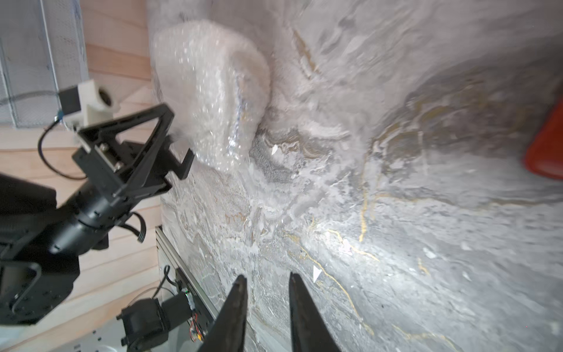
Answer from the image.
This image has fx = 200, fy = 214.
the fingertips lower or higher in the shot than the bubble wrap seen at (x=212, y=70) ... lower
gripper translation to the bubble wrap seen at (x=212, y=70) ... left: 5.5 centimetres, up: 8.7 centimetres and forward: 13.1 centimetres
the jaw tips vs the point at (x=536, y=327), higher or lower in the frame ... higher
